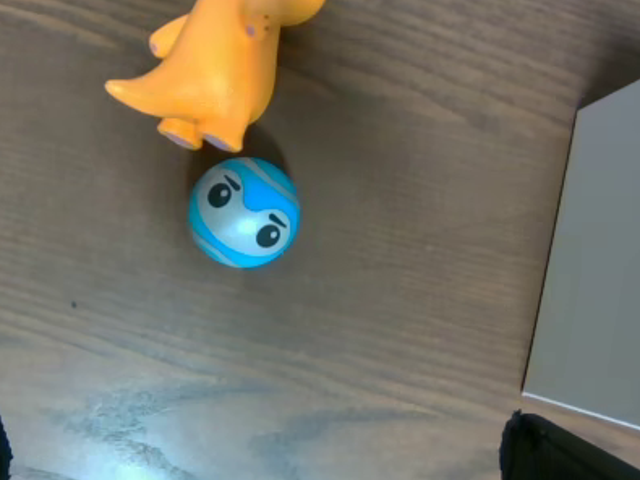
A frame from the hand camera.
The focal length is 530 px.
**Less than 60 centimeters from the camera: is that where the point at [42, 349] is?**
Yes

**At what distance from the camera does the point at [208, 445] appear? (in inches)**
11.6 inches

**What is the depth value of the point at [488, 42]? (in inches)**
14.1 inches

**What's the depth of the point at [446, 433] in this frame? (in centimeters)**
32.5 centimeters

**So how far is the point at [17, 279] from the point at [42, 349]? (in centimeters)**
4.3 centimeters

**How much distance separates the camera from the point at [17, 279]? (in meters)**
0.280 meters

